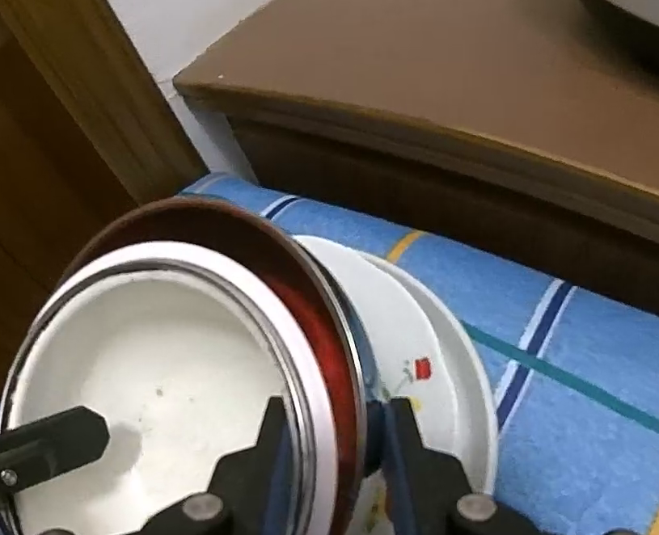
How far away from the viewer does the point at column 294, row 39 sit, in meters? about 0.321 meters
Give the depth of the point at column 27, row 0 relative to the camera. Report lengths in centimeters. about 22.5 centimeters
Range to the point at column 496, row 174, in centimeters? about 22.2 centimeters
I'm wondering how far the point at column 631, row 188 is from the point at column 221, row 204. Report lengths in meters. about 0.159 meters
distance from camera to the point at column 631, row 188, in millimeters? about 174 millimeters
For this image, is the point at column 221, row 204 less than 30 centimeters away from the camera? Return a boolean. true
